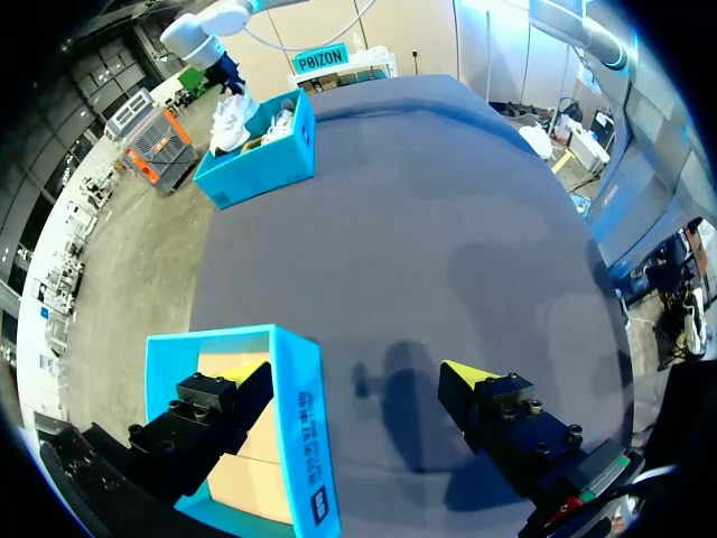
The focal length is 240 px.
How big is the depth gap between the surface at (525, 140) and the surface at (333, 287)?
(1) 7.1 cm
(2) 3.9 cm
(1) 7.1 cm
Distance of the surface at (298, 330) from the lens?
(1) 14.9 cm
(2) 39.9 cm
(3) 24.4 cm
(2) 39.9 cm
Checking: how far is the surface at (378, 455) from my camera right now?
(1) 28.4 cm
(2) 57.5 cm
(1) 28.4 cm
